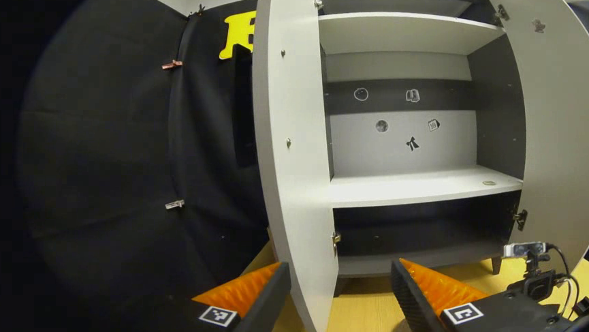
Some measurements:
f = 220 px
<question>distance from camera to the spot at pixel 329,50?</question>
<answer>57.9 cm.</answer>
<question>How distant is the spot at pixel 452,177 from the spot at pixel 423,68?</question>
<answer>41.4 cm.</answer>
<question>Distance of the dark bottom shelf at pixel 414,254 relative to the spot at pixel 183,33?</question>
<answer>139.8 cm.</answer>
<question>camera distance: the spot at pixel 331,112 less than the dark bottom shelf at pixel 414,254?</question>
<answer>No.</answer>
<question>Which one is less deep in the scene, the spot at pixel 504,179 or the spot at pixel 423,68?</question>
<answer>The spot at pixel 504,179.</answer>
